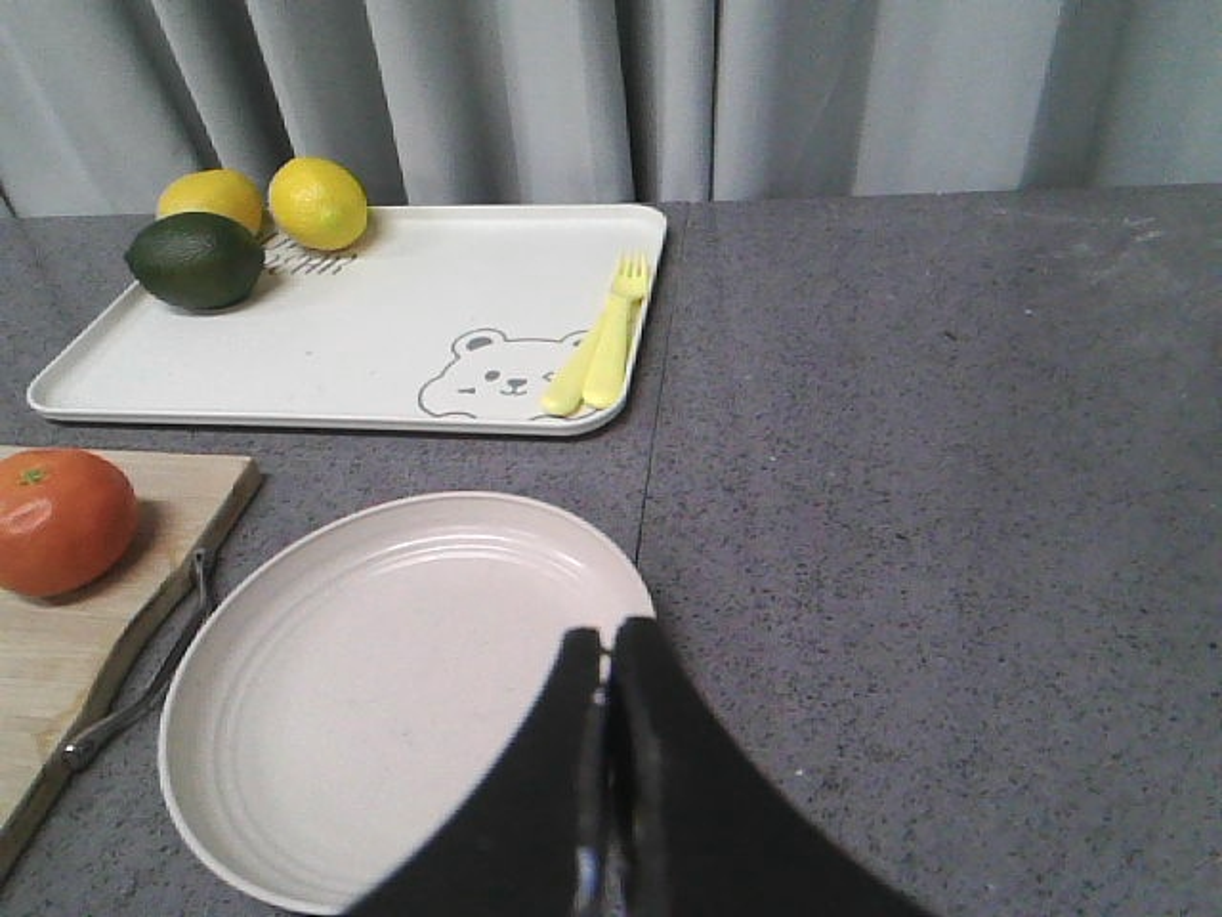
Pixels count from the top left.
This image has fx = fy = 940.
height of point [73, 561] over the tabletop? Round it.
Point [73, 561] is 4 cm above the tabletop.

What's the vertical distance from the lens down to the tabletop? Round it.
The lens's height over the tabletop is 33 cm.

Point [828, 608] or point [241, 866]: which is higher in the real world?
Of point [828, 608] and point [241, 866], point [241, 866] is higher.

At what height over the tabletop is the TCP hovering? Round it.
The tool tip's height over the tabletop is 23 cm.

